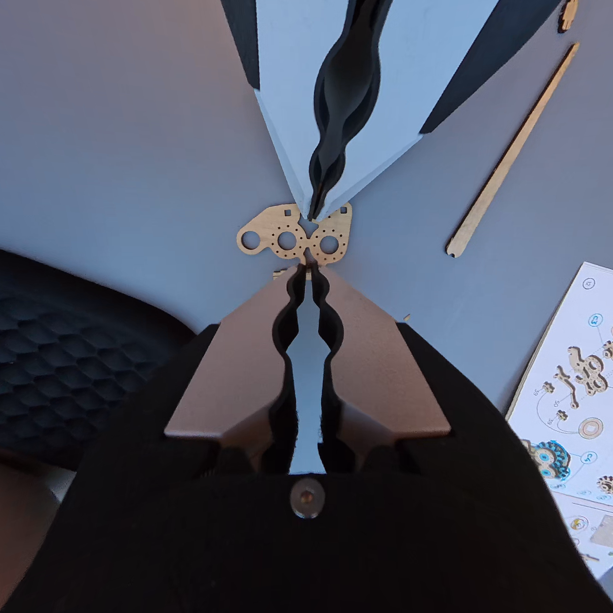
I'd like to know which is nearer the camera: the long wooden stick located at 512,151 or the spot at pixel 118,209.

The long wooden stick located at 512,151.

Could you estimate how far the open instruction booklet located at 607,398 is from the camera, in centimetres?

18.1 cm.

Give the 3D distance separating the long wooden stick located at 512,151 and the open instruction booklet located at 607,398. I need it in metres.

0.163 m.

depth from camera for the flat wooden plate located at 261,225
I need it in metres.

0.158 m.

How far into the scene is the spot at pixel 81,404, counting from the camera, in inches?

7.3 in.

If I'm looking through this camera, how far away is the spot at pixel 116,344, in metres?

0.168 m.

